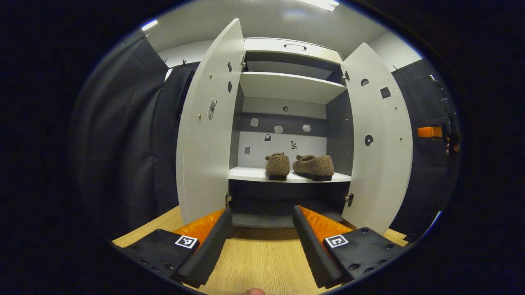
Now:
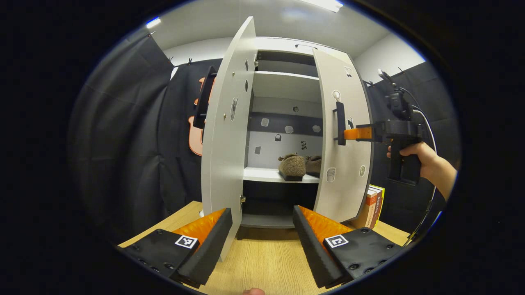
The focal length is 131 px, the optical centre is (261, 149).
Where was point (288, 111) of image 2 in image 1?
[278, 111]
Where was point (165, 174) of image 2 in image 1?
[159, 174]
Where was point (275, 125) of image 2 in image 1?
[265, 125]
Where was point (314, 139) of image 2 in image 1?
[304, 139]
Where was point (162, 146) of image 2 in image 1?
[156, 147]
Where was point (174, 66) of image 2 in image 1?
[169, 68]
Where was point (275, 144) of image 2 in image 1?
[264, 143]
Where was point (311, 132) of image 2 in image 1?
[301, 132]
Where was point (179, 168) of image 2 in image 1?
[173, 168]
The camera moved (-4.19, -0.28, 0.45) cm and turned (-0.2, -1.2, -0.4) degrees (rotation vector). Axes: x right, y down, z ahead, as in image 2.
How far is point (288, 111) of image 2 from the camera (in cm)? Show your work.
Same point in image 1: (278, 111)
Lens distortion: too large to triangulate
Depth ≈ 71.2 cm
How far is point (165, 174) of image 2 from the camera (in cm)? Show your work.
Same point in image 1: (159, 174)
Lens distortion: too large to triangulate
Depth ≈ 72.5 cm
